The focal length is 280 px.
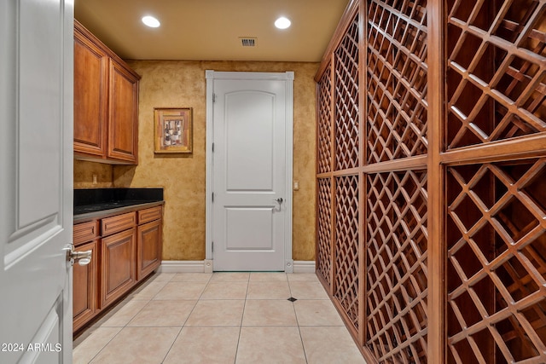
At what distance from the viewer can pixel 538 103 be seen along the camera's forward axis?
73 centimetres

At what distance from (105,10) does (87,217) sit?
180 cm

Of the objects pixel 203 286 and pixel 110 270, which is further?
pixel 203 286

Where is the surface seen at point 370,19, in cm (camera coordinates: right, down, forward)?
(62, -103, 178)

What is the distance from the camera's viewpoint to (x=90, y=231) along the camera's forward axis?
2100 mm

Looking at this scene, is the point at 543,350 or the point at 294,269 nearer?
the point at 543,350

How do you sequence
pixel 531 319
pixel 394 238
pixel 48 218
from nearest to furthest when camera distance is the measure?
pixel 48 218 < pixel 531 319 < pixel 394 238

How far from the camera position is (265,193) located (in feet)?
11.4

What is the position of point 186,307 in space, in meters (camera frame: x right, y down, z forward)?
(-0.78, 1.13, 2.54)

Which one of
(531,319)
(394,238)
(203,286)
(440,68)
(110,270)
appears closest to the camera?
(531,319)

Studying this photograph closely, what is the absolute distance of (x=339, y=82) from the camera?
2.57 m

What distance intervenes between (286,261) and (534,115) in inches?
118

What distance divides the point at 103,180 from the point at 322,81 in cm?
278

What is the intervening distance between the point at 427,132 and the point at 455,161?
0.20m

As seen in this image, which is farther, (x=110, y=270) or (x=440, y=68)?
(x=110, y=270)

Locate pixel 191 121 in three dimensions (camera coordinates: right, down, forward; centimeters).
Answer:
(-101, -75, 347)

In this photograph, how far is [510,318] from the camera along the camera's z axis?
0.88m

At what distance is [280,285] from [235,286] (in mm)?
489

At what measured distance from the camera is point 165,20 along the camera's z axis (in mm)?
2594

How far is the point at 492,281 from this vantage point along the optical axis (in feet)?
2.91

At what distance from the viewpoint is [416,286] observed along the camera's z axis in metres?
1.22

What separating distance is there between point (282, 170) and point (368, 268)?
187 centimetres

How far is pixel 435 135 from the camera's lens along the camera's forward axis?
3.48 ft
